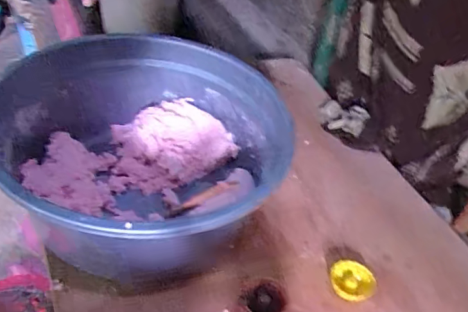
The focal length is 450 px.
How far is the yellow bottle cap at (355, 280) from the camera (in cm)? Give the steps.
Edge pixels: (330, 280), (376, 280)
Physical size ~ 6.7 cm
Apparent size = 376 - 330 = 46 px
Distance from the camera = focal length * physical size / apparent size = 450 * 6.7 / 46 = 65.5 cm
